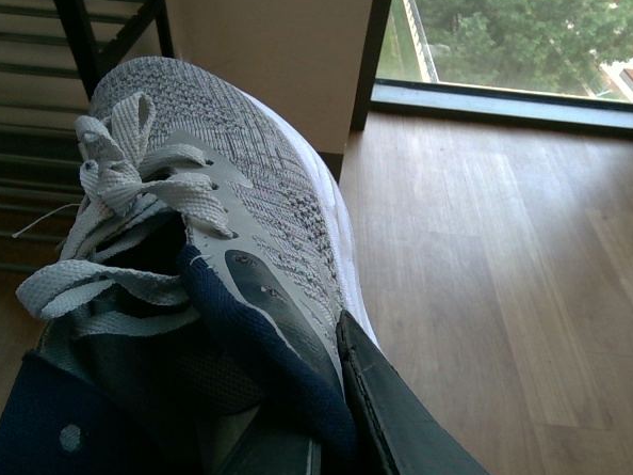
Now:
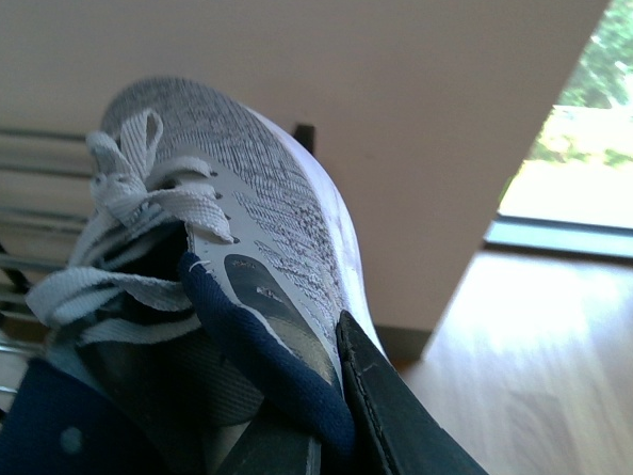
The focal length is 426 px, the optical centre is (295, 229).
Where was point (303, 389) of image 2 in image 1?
on the gripper
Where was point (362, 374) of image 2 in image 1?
on the gripper
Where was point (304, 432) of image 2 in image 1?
on the gripper
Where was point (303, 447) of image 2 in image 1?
on the gripper
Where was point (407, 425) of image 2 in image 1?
on the gripper
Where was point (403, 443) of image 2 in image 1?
on the gripper
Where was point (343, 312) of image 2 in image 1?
on the gripper
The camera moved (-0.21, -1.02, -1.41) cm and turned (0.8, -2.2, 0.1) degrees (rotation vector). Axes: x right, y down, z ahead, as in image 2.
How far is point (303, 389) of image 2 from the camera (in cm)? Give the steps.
Same point in image 1: it moves with the camera, so can't triangulate
Depth ≈ 6.6 cm
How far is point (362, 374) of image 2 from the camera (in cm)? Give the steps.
Same point in image 1: it moves with the camera, so can't triangulate
Depth ≈ 7.4 cm
